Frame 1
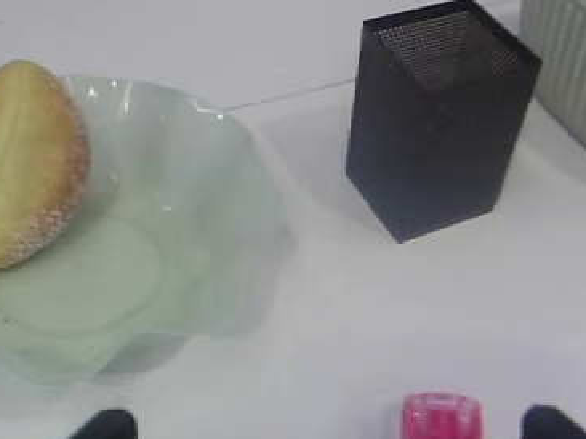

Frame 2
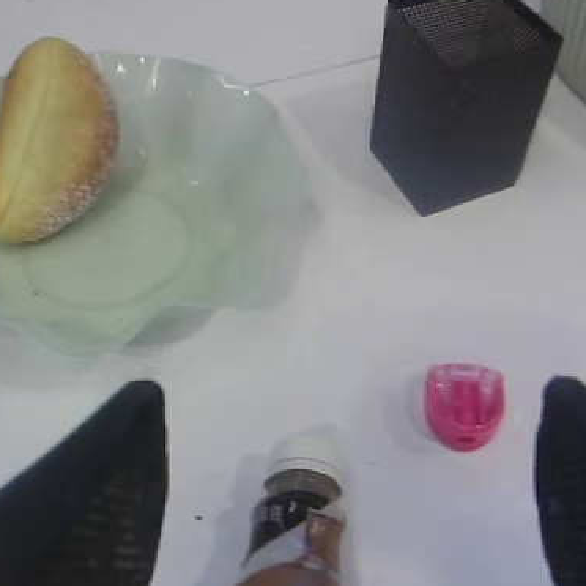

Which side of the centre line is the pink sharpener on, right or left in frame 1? Right.
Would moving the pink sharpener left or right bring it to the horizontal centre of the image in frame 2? Left.
